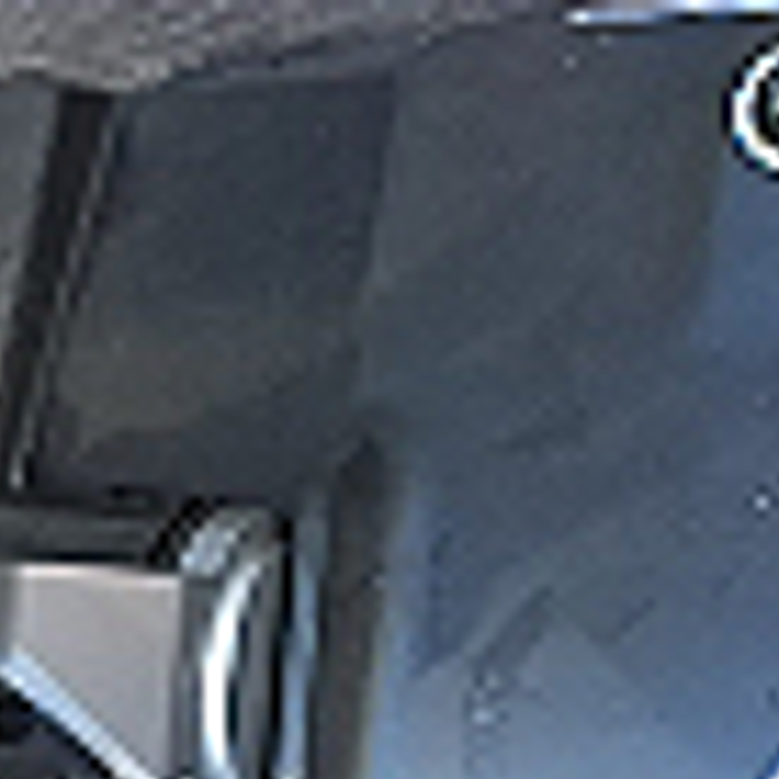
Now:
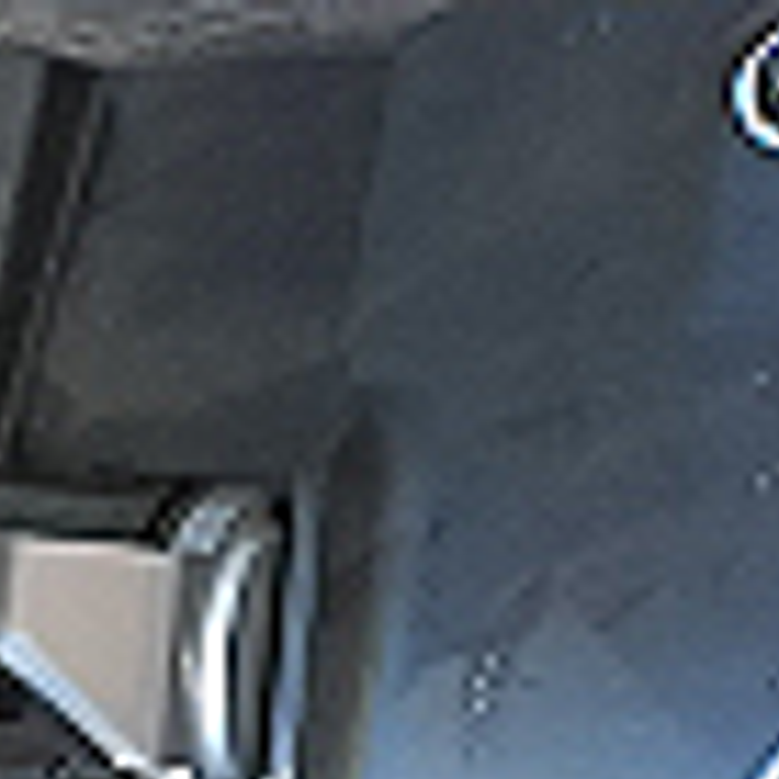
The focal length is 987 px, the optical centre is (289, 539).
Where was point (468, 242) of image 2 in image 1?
[470, 262]
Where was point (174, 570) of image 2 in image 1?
[178, 591]
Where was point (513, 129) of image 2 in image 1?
[514, 150]
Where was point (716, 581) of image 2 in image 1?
[718, 595]
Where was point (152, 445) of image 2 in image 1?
[164, 464]
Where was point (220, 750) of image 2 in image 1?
[222, 764]
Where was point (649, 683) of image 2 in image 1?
[651, 696]
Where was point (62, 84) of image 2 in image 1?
[74, 112]
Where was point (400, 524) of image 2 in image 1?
[405, 541]
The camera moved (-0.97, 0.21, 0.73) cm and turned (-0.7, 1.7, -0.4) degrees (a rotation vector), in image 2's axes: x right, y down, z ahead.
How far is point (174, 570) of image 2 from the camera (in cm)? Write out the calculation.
Match in image 1: (178, 591)
Lens distortion: small
Corrected for the turn = (178, 591) rotated by (0.7, -1.7, 0.4) degrees = (148, 578)
Parallax in x = 148 - 174 = -26 px
Pixels from centre = 148 - 289 = -141 px
Depth = (focal length * move right - pixels from centre * move ahead) / parallax = (987 * (-0.97) - (-141) * 0.73) / (-26) = (-957.39 - (-102.93)) / (-26) = -854.46 / (-26) = 32.9 cm
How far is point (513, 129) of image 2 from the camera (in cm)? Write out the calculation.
Match in image 1: (514, 150)
Lens distortion: small
Corrected for the turn = (514, 150) rotated by (0.7, -1.7, 0.4) degrees = (487, 140)
Parallax in x = 487 - 513 = -26 px
Pixels from centre = 487 - 289 = 198 px
Depth = (focal length * move right - pixels from centre * move ahead) / parallax = (987 * (-0.97) - 198 * 0.73) / (-26) = (-957.39 - 144.54) / (-26) = -1101.93 / (-26) = 42.4 cm
